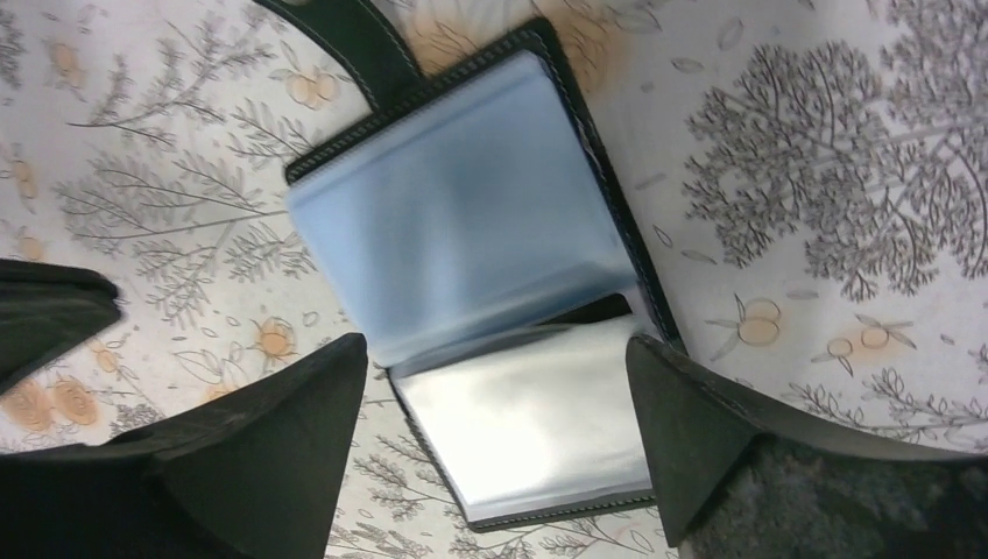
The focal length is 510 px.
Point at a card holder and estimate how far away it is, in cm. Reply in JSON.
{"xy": [458, 206], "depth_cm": 15.4}
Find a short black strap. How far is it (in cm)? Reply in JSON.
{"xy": [344, 23], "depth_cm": 15.6}
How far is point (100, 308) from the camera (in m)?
0.137
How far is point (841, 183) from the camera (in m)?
0.133
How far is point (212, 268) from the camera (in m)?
0.204
